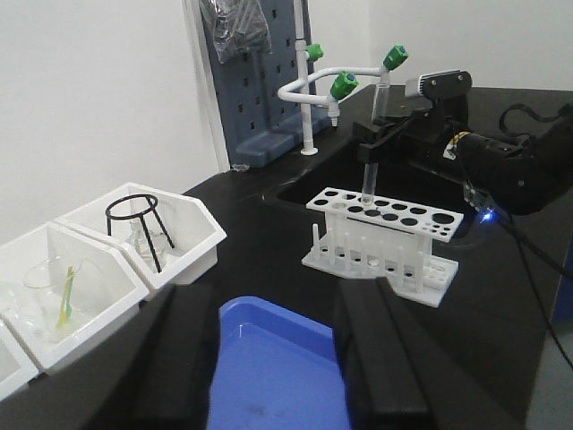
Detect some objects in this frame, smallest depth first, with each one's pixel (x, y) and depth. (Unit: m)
1. blue plastic tray: [277, 368], 0.543 m
2. clear plastic beaker: [56, 299], 0.611 m
3. yellow-green stick: [65, 309], 0.628 m
4. white test tube rack: [392, 239], 0.638 m
5. white plastic bin: [106, 291], 0.639 m
6. black ring stand: [151, 199], 0.728 m
7. white plastic bin: [195, 234], 0.752 m
8. clear plastic bag: [236, 27], 0.945 m
9. white faucet: [297, 91], 1.074 m
10. dark blue pegboard: [260, 127], 1.170 m

